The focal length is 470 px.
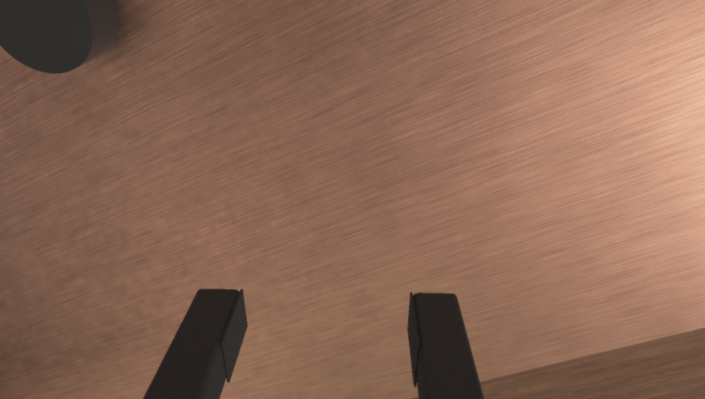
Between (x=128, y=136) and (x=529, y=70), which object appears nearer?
(x=529, y=70)

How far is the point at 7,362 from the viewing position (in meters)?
0.272

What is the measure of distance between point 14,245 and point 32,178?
4.4 cm

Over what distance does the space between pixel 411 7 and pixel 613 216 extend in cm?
12.4

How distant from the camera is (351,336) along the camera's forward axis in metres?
0.247

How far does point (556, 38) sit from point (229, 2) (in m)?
0.115

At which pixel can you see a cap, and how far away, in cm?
[56, 32], 15.5 cm

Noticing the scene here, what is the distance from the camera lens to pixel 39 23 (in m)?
0.154

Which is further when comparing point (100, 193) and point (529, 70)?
point (100, 193)

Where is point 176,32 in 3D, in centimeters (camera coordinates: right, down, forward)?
(-6.4, -6.1, 17.0)

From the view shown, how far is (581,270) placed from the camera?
8.55 inches

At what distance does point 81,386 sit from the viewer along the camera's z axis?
28.1 centimetres

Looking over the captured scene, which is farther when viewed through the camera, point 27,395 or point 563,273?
point 27,395

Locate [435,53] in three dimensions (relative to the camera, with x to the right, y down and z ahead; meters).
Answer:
(0.030, -0.053, 0.170)

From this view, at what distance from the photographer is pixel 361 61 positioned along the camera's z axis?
0.172 m

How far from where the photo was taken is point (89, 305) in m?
0.245

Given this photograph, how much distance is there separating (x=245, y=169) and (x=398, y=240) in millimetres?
75

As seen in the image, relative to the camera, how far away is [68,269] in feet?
0.763
